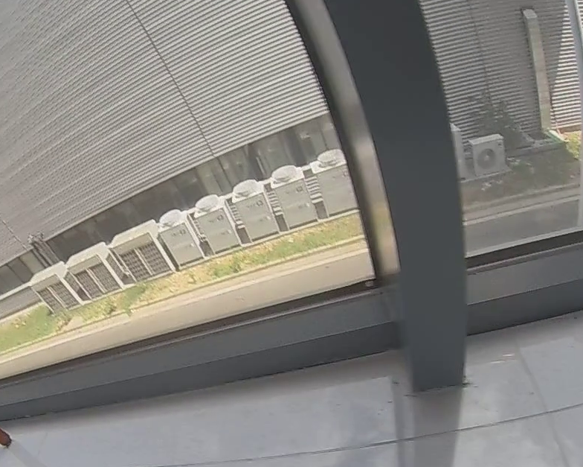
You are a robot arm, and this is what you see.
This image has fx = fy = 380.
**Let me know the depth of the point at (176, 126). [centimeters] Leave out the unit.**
47.0

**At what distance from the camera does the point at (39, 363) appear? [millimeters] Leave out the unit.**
664

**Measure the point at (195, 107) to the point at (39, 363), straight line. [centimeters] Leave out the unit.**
61.7

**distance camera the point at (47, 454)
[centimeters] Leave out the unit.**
50.7

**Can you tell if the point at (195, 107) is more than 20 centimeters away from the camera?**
Yes

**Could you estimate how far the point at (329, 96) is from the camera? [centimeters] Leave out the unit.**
44.8

